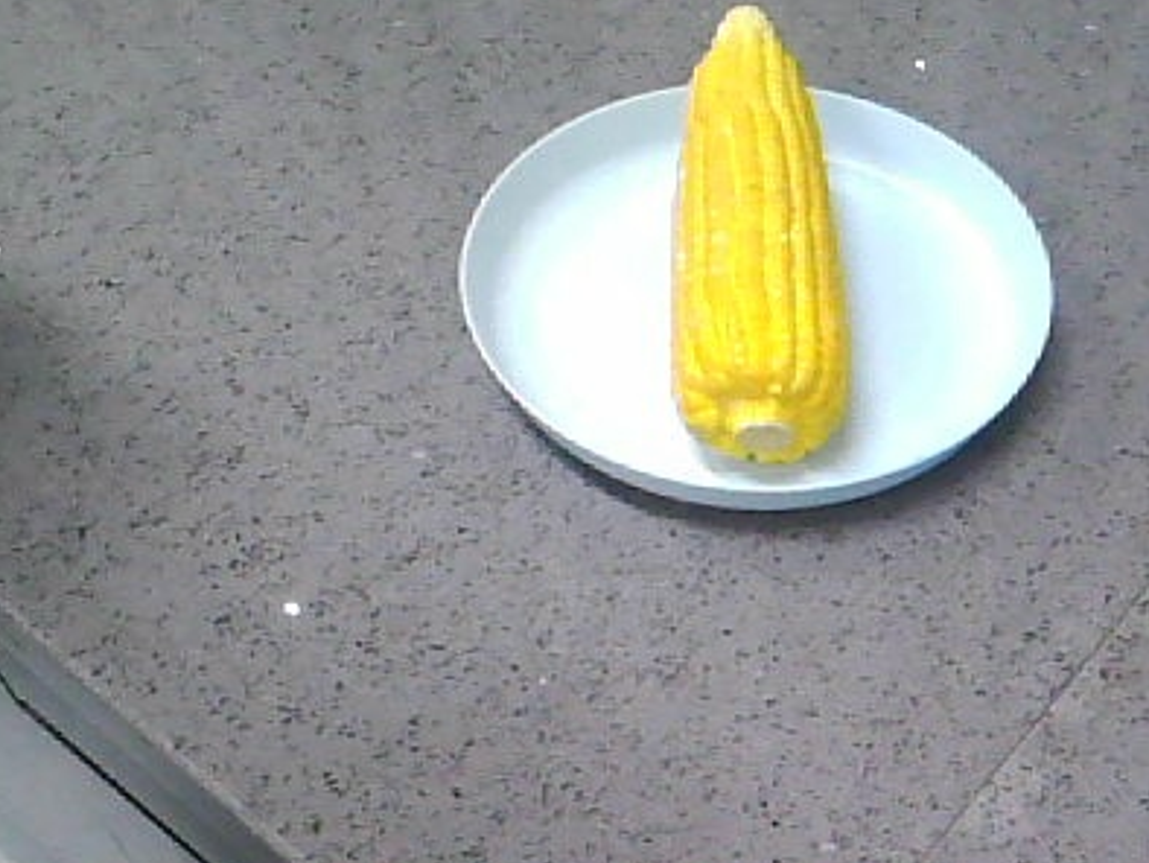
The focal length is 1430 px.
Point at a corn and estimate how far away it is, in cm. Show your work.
Pixel: (756, 287)
Edges: (675, 234), (835, 234)
Size in pixels = 835 − 675 = 160 px
Real size ≈ 4.7 cm
Depth = focal length × real size / size in pixels = 1430 × 4.7 / 160 = 42.0 cm
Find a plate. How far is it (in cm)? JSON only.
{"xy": [564, 278], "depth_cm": 46.7}
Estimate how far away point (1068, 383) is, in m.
0.453
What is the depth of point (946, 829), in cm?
36.5
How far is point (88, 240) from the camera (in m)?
0.473
